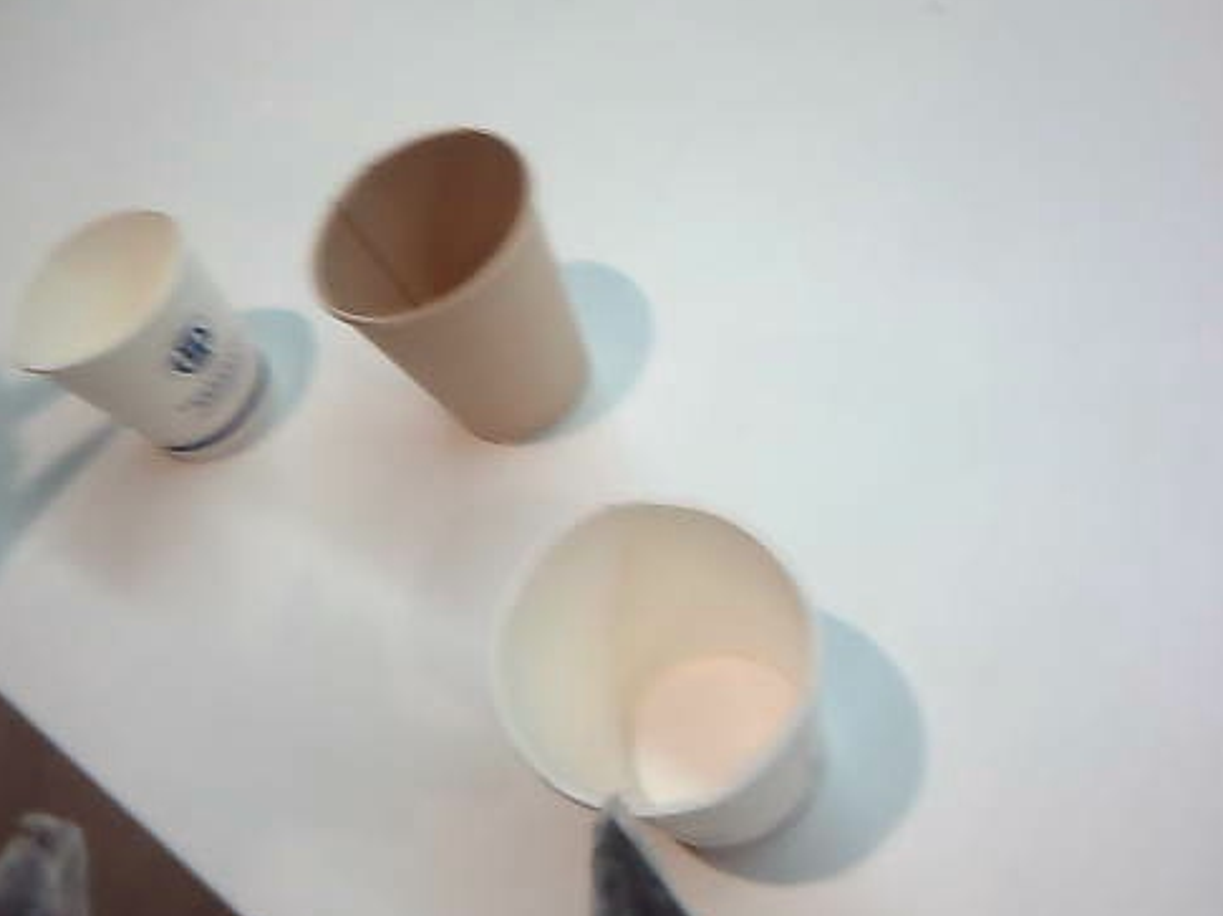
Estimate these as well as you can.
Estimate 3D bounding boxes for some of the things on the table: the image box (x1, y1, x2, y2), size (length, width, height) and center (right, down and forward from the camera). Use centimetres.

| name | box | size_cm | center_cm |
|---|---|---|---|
| white paper cup | [492, 505, 820, 848] | [6.9, 6.5, 8.3] | [1.9, 6.2, 29.7] |
| brown paper cup | [313, 129, 588, 442] | [7.2, 7.1, 9.5] | [-4.6, -4.6, 37.6] |

